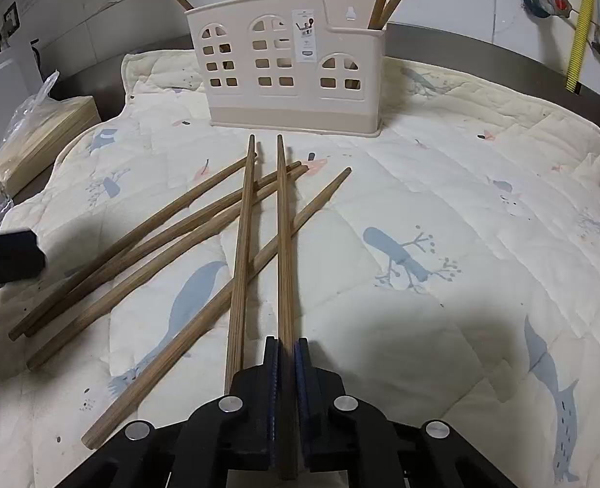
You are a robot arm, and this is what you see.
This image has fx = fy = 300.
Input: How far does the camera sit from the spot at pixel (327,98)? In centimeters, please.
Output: 25.7 centimeters
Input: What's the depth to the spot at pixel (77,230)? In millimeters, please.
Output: 202 millimeters
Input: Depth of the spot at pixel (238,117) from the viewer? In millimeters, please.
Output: 301 millimeters
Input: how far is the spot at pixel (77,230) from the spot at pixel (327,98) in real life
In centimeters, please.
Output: 25.2 centimeters
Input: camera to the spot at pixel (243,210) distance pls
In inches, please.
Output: 7.5 inches
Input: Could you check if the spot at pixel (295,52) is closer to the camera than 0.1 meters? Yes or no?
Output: no
